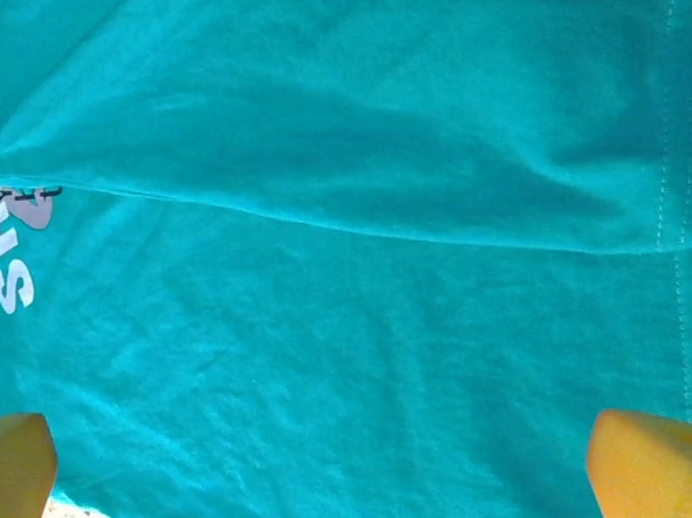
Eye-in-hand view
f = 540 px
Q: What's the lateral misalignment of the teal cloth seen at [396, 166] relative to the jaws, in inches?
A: right by 1.2 inches
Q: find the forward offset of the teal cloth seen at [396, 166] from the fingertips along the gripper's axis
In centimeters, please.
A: 12.3 centimeters
